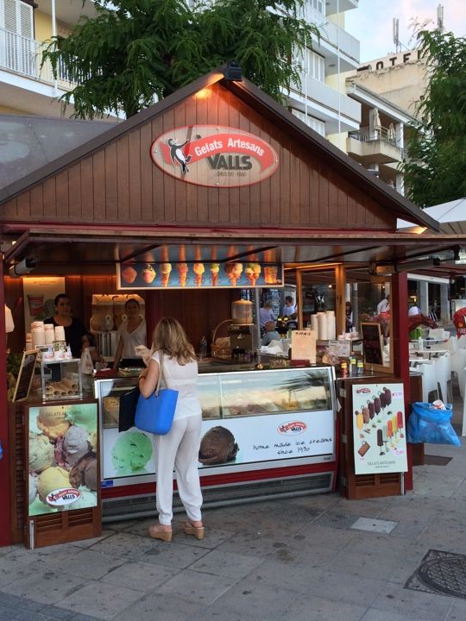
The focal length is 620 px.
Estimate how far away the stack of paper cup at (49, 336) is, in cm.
542.6
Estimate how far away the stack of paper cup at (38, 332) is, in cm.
537.9
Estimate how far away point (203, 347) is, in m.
8.797
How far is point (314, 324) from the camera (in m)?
7.426
